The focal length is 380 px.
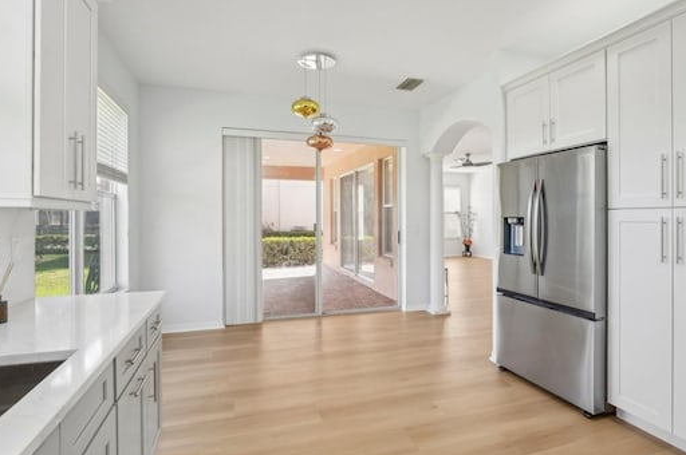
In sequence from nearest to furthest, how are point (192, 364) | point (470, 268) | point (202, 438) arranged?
point (202, 438) → point (192, 364) → point (470, 268)

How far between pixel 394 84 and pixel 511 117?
151cm

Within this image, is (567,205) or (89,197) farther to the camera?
(567,205)

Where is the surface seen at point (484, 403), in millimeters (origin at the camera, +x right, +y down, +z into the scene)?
(1049, 1299, 2823)

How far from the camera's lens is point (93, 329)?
1.56 m

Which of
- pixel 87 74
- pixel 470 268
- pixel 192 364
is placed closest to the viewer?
pixel 87 74

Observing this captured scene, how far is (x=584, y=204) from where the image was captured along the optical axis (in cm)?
257

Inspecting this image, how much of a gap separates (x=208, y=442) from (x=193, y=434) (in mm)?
151

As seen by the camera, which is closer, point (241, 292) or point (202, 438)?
point (202, 438)

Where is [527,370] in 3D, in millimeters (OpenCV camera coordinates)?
(1505, 1160, 3094)

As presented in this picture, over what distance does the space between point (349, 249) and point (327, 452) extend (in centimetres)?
588

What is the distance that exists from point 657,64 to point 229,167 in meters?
4.26

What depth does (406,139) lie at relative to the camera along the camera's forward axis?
543 centimetres

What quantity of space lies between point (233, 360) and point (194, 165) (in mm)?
2342

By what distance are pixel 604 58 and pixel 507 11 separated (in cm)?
77

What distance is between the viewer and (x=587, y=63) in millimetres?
2624

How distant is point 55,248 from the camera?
2.62 m

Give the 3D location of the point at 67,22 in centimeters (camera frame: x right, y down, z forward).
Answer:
(-122, -92, 172)

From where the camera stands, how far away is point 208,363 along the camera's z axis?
3.64m

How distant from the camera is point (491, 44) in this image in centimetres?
334

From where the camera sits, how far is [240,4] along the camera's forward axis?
2.74 meters

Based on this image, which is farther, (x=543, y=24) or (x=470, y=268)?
(x=470, y=268)

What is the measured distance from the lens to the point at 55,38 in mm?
1622
